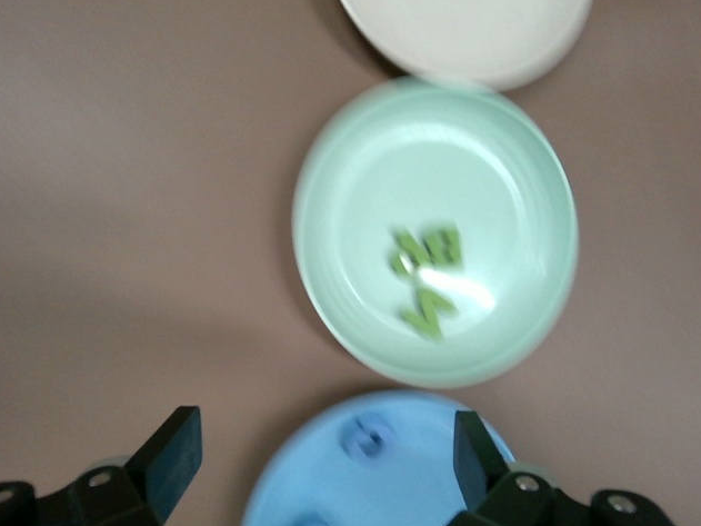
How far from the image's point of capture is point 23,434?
0.256 meters

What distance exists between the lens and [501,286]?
305 millimetres

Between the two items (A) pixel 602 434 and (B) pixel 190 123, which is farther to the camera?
(A) pixel 602 434

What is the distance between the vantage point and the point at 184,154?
0.891 feet

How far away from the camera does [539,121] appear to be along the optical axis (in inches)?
12.74

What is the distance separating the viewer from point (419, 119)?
295mm

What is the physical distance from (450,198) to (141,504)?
10.12 inches

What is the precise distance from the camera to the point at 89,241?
0.262 meters

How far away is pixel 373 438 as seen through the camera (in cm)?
29.6

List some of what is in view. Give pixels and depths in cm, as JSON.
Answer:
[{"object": "blue letter", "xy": [368, 437], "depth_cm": 29.5}]

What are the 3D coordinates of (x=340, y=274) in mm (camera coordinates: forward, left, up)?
(283, 7, -7)

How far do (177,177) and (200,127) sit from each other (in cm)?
3.5

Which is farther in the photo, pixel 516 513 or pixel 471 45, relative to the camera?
pixel 471 45

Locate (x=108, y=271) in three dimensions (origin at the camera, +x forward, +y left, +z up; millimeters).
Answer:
(264, 148, -6)

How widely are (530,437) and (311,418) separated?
171 mm

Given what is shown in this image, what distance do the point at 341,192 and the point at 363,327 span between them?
90mm

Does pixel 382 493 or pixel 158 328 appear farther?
pixel 382 493

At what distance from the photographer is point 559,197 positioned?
0.303 m
